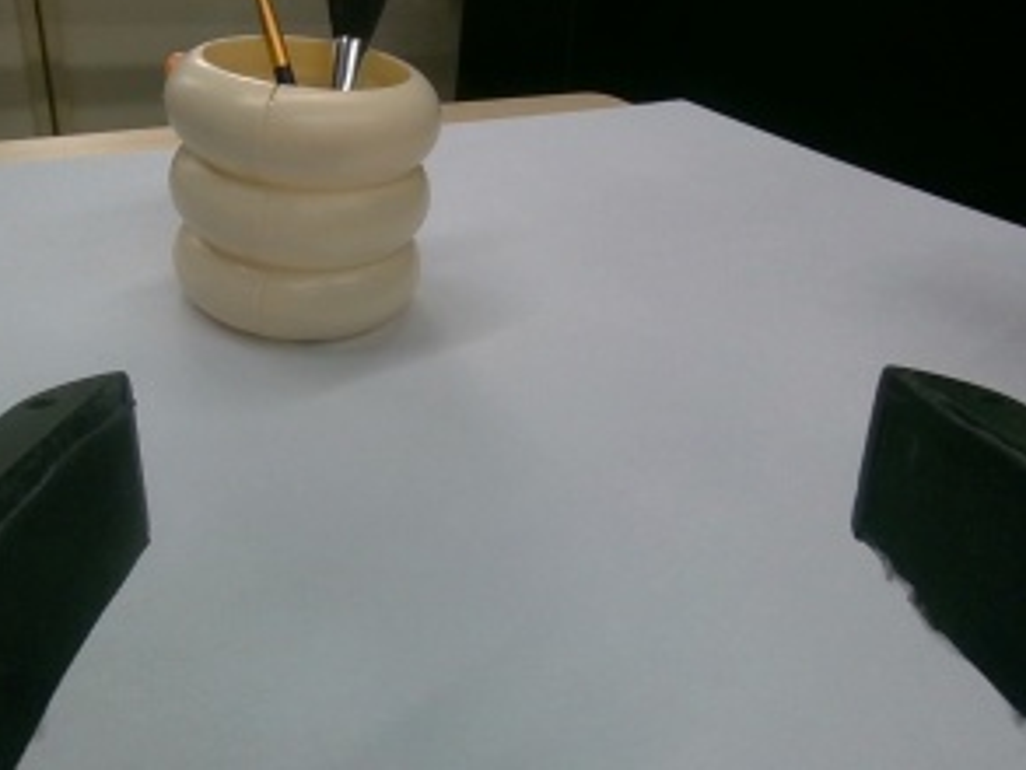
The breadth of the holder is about 10 centimetres.
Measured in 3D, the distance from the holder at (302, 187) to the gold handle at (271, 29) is 9 centimetres.
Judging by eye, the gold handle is 30 centimetres from the camera.
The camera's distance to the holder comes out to 26 centimetres.
